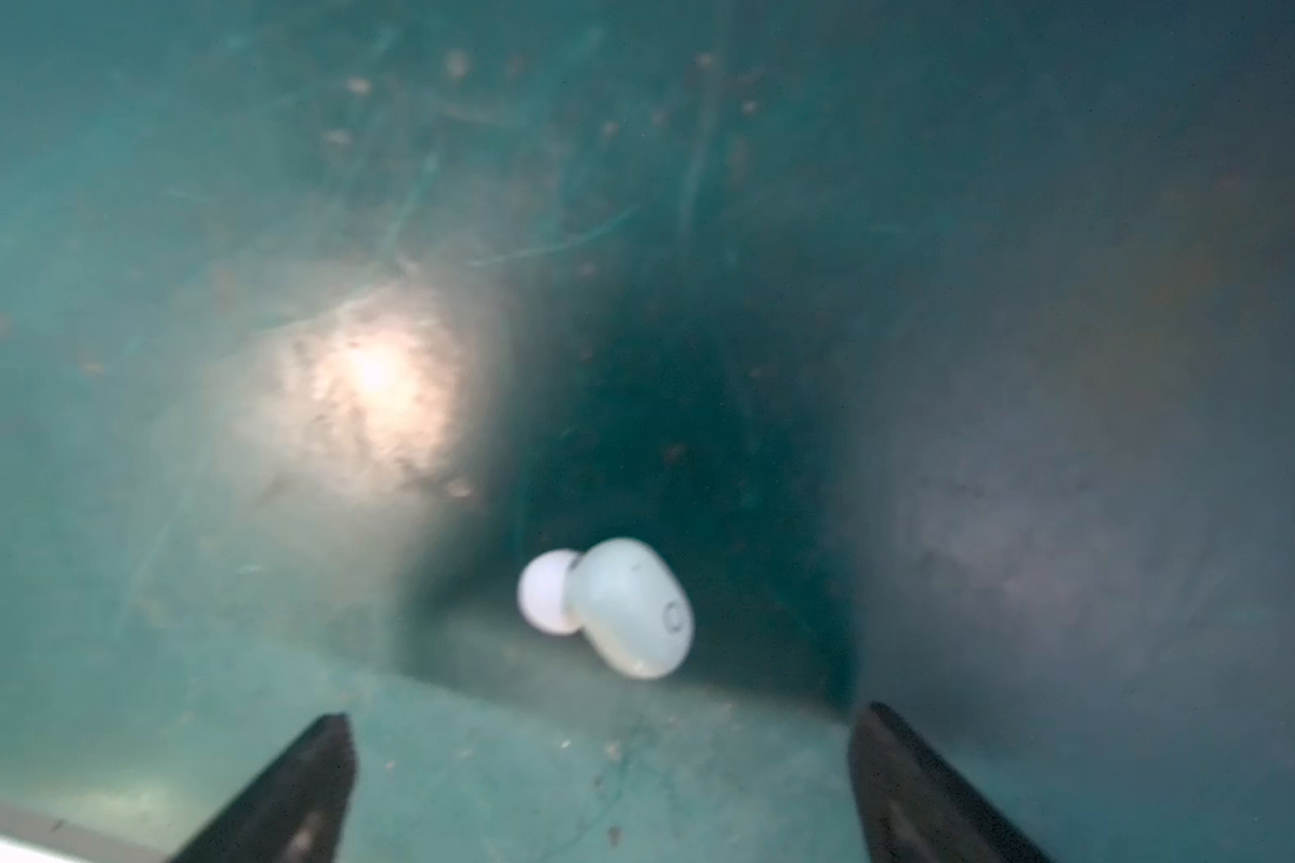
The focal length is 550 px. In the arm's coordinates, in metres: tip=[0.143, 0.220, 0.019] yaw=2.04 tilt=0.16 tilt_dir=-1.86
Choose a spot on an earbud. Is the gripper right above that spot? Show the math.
Earbud: at (609, 591)
Where the gripper would land: (614, 695)
Offset right in the picture ≈ -0.001 m
Offset up in the picture ≈ 0.025 m
Picture right, in the arm's axes = (cos(yaw), sin(yaw)) = (cos(2.04), sin(2.04)) = (-0.452, 0.892)
Picture up, in the arm's axes = (-sin(yaw), cos(yaw)) = (-0.892, -0.452)
Move = offset right × picture right + offset up × picture up = -0.001 × (-0.452, 0.892) + 0.025 × (-0.892, -0.452) = (-0.022, -0.012) m
Goal = tip + move = (0.143, 0.220) + (-0.022, -0.012) = (0.121, 0.208) m
Length of the move = √((-0.022)² + (-0.012)²) = 0.025 m
Lined up (within 0.02 m)? 0.025 ≥ 0.02, so no
